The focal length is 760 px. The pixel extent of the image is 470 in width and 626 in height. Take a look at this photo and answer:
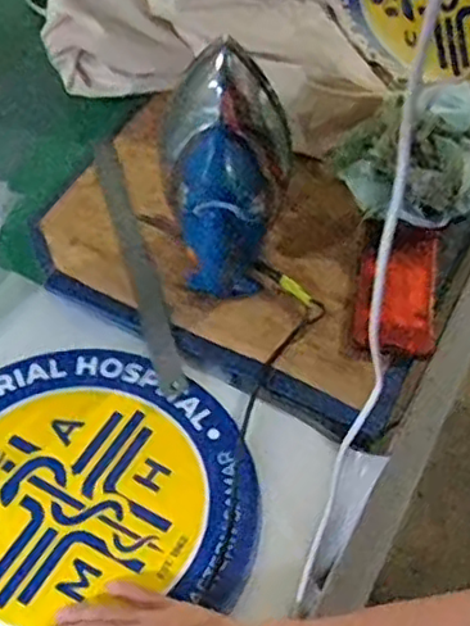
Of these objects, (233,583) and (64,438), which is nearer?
(233,583)

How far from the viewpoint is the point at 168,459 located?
64.3 centimetres

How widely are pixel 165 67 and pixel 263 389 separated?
418 mm

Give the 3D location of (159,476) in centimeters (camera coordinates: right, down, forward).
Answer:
(-6.3, 14.0, 63.4)

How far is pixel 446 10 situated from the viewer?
89.7cm

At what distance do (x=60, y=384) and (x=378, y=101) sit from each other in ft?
1.35

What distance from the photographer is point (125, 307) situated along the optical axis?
28.56 inches

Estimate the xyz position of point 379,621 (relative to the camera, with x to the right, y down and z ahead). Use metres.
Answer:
(0.093, 0.201, 0.463)

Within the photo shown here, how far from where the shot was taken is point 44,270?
75.3 cm

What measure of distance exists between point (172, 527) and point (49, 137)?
1.527 ft

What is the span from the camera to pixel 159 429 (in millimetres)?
660

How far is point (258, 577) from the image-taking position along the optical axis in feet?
1.92

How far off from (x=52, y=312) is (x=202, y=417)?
0.18 m

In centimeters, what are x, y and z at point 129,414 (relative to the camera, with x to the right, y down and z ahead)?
(-9.1, 9.2, 66.7)

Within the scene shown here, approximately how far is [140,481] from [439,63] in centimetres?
59.6

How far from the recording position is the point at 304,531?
603mm

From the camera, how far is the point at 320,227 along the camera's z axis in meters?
0.79

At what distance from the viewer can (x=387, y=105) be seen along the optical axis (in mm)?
773

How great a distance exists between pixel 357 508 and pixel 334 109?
0.42 meters
